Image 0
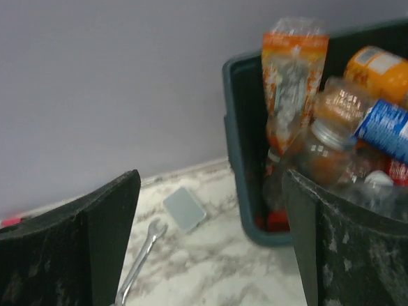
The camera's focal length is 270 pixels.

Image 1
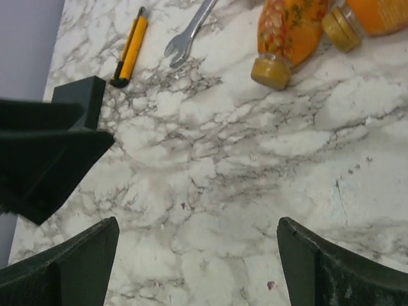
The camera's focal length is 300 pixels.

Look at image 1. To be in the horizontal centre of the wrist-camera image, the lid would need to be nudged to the left.
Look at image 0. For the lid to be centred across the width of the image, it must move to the left.
